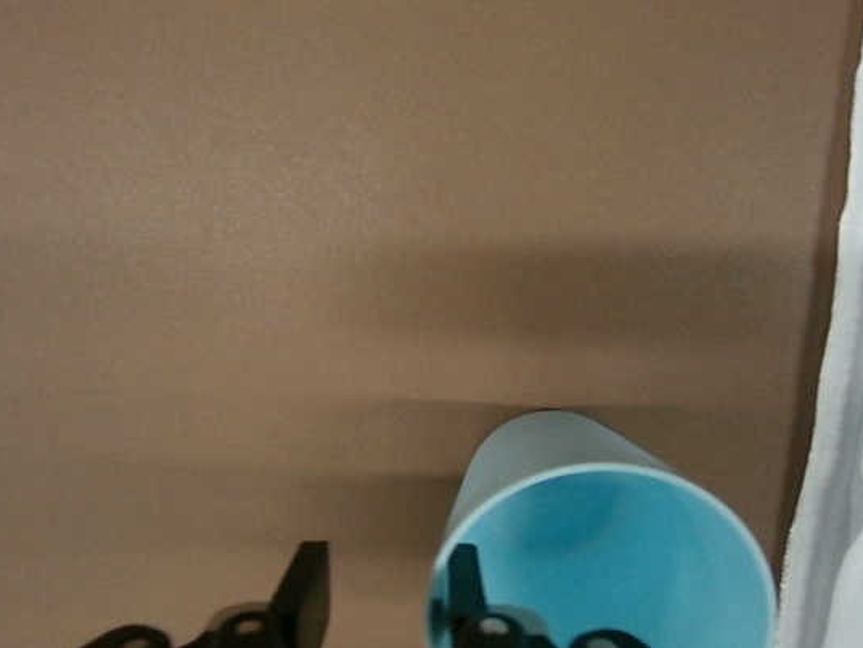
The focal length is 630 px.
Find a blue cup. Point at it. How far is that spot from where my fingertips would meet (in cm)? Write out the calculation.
Where the fingertips would meet: at (385, 602), depth ≈ 16.4 cm
Blue cup: at (592, 537), depth ≈ 21.6 cm
Forward = object depth − fingertip depth = 21.6 − 16.4 = 5.2 cm
Right of the fingertips ≈ 6.9 cm
Down from the fingertips ≈ -0.3 cm
Total distance = √(forward² + right² + down²) = √(5.2² + 6.9² + (-0.3)²) = 8.6 cm
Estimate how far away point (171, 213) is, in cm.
20.4
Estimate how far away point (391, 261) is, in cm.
20.4
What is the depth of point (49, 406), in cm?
21.7
